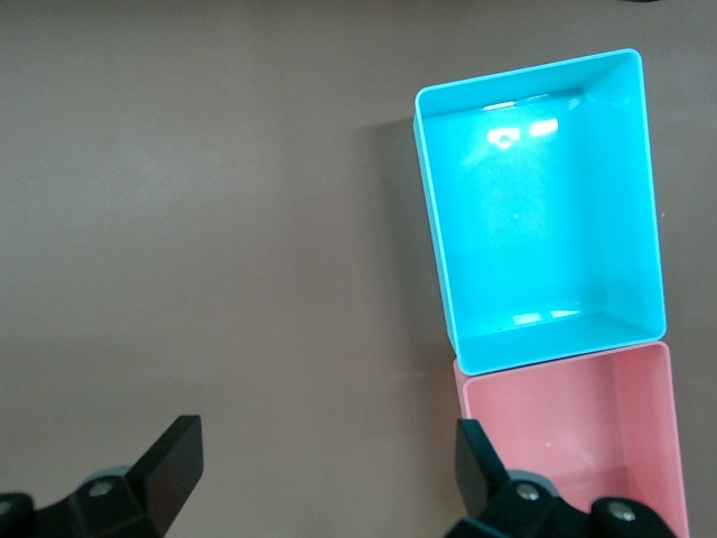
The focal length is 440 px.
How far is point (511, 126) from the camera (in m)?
0.554
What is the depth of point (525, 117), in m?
0.553
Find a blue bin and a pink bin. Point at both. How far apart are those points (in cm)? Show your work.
Blue bin: at (533, 154), depth: about 55.9 cm
Pink bin: at (588, 420), depth: about 60.6 cm
Gap in the image plane: about 37.6 cm
Depth gap = 60.6 - 55.9 = 4.7 cm
Straight-line distance = sqrt(gap in the image plane^2 + depth gap^2) = sqrt(37.6^2 + 4.7^2) = 37.9 cm
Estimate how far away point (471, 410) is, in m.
0.602
